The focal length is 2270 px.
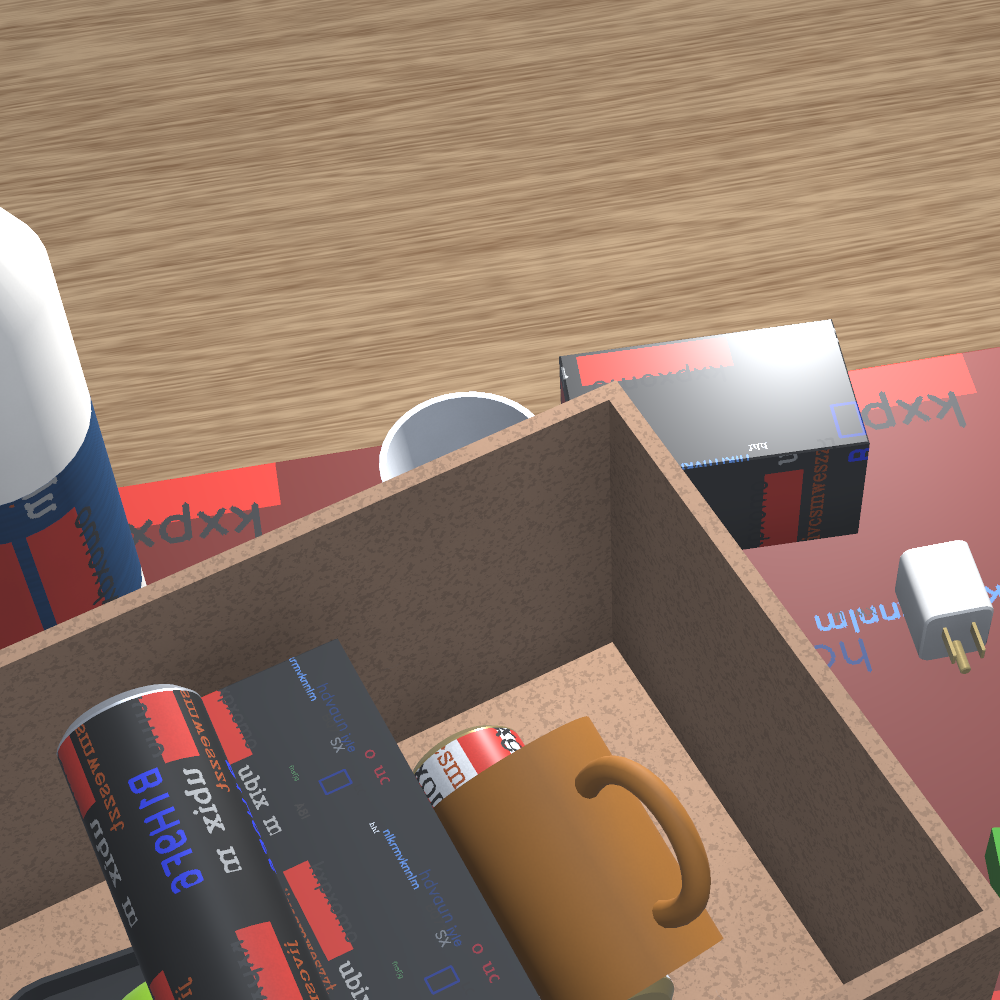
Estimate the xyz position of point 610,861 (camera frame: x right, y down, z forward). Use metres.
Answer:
(0.038, 0.126, 0.789)

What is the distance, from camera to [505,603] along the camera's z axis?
934 mm

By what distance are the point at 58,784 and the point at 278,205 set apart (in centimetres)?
133.3

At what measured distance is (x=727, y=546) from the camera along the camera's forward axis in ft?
2.696

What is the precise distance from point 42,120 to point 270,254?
30.4cm

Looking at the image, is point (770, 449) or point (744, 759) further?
point (770, 449)

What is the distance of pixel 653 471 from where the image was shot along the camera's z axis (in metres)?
0.852

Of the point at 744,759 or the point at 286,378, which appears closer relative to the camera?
the point at 744,759

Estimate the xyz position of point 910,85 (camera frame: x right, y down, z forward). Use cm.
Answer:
(39.9, -40.3, 220.7)

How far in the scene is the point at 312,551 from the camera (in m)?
0.845

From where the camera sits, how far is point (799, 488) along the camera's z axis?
0.997m

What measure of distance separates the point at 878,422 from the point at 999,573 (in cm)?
9.9

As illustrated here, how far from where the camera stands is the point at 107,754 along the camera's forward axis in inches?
29.84

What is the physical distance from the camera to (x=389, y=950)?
2.549 ft

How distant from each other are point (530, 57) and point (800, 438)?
1344mm

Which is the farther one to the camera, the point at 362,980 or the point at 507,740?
the point at 507,740

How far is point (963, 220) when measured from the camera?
209.5cm

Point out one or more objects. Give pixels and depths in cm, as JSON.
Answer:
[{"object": "mug", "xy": [584, 865], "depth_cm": 78.7}]
